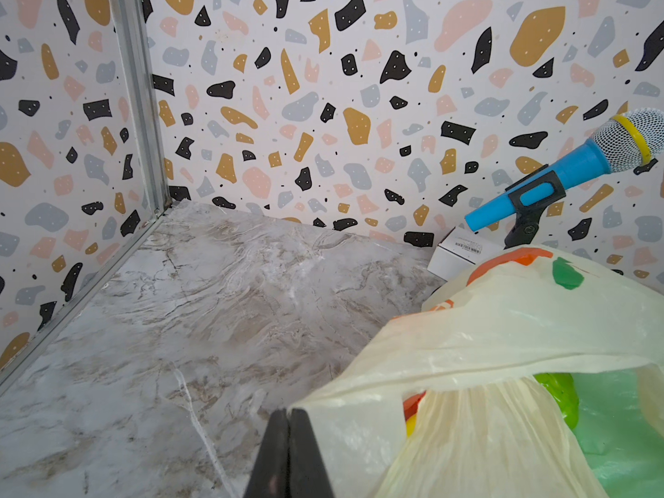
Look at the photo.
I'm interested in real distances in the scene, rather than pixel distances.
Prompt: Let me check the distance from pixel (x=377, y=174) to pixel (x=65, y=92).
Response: roughly 19 in

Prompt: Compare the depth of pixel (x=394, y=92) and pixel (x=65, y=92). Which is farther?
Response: pixel (x=394, y=92)

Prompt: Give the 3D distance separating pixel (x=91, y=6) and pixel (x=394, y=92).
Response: roughly 17 in

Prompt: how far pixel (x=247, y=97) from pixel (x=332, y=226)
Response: roughly 11 in

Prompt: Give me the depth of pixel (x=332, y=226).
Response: roughly 25 in

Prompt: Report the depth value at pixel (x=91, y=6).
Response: roughly 15 in

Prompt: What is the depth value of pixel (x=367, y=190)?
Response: roughly 23 in

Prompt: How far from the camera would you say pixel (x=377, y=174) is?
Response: roughly 23 in

